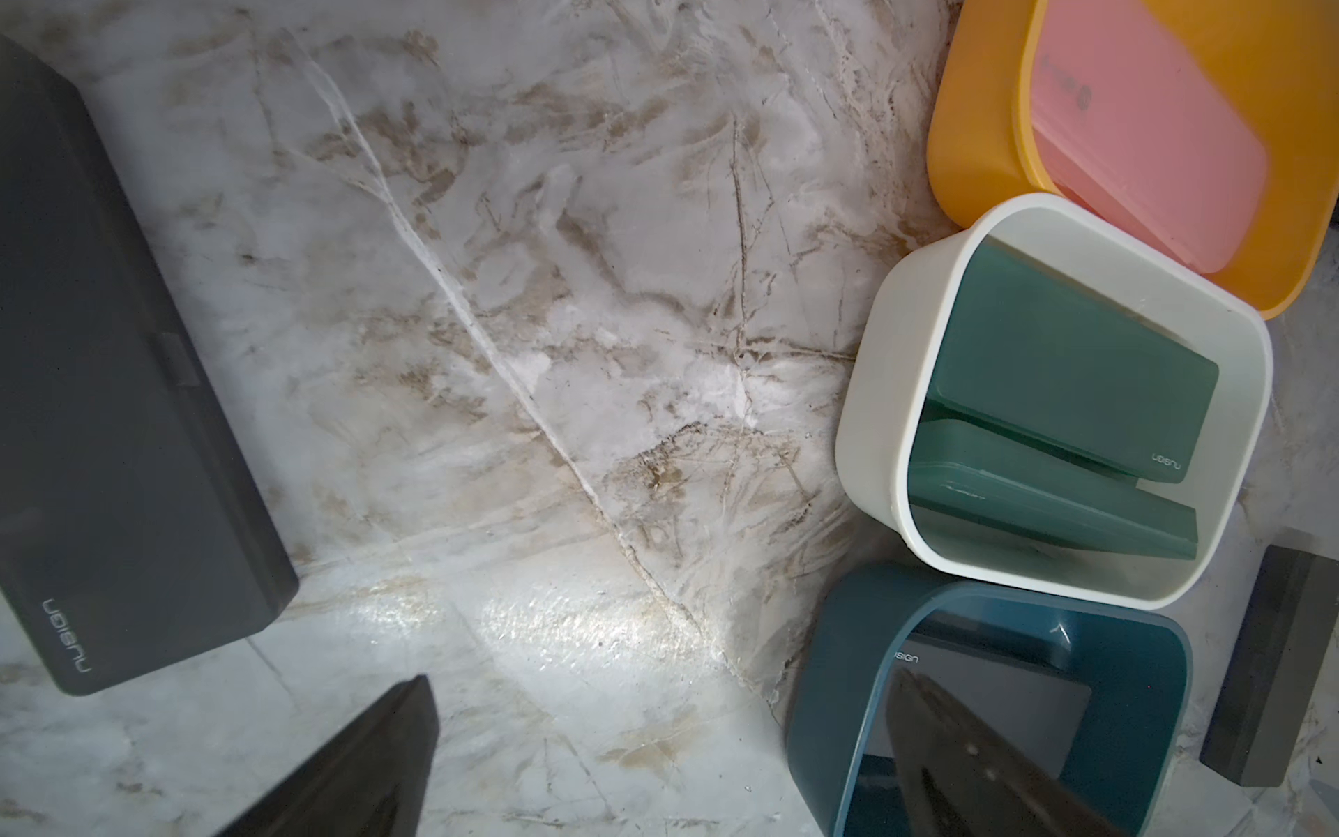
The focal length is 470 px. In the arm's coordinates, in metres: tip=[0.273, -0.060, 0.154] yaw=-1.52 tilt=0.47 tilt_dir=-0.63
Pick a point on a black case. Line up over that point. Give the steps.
Black case: pixel (146, 568)
Spot straight below the gripper: (572, 512)
Gap right in the image: about -0.151 m
Gap up in the image: about 0.000 m
Image right, in the arm's axes = (cos(yaw), sin(yaw)) = (cos(-1.52), sin(-1.52)) = (0.051, -0.999)
Image up, in the arm's axes = (-sin(yaw), cos(yaw)) = (0.999, 0.051)
Move = gap right * image right + gap up * image up = -0.151 * (0.051, -0.999) + 0.000 * (0.999, 0.051) = (-0.008, 0.151) m
New position = tip + move = (0.273, -0.060) + (-0.008, 0.151) = (0.265, 0.091) m
Length of the move = sqrt((-0.008)^2 + 0.151^2) = 0.151 m
Lined up already (within 0.02 m)? 0.151 >= 0.02, so no
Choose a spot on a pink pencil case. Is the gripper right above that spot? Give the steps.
Pink pencil case: pixel (1151, 152)
Spot straight below the gripper: (572, 512)
Gap right in the image: about 0.297 m
Gap up in the image: about 0.172 m
Image right, in the arm's axes = (cos(yaw), sin(yaw)) = (cos(-1.52), sin(-1.52)) = (0.051, -0.999)
Image up, in the arm's axes = (-sin(yaw), cos(yaw)) = (0.999, 0.051)
Move = gap right * image right + gap up * image up = 0.297 * (0.051, -0.999) + 0.172 * (0.999, 0.051) = (0.187, -0.288) m
New position = tip + move = (0.273, -0.060) + (0.187, -0.288) = (0.460, -0.348) m
Length of the move = sqrt(0.187^2 + (-0.288)^2) = 0.343 m
Lined up (within 0.02 m)? 0.343 >= 0.02, so no
